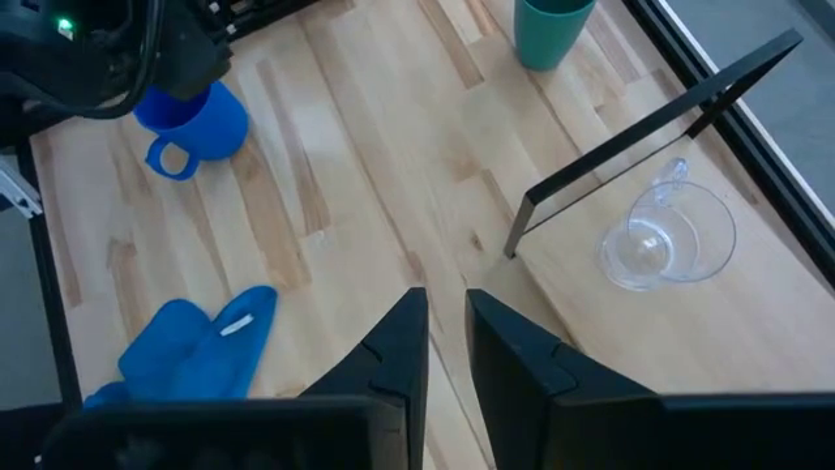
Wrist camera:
Is the crumpled blue cloth at column 196, row 346 positioned on the right or on the left of the pale shelf board at column 626, row 340, as seen in the image?
left
Given that the pale shelf board at column 626, row 340 won't move, must the blue mug go left or right to reach it?
right
Would moving the dark green cup left or right bring it to the horizontal centre of the image?
left
The crumpled blue cloth at column 196, row 346 doesn't move. Which direction in the frame, up or down, does the blue mug have to travel to reach it?
down
Assess: does a 0.67 m forward motion of the gripper take the fingertips past the crumpled blue cloth at column 196, row 346? True or false?
true
Compared to the pale shelf board at column 626, row 340, which way vertically is the blue mug in the image, down or up?
up
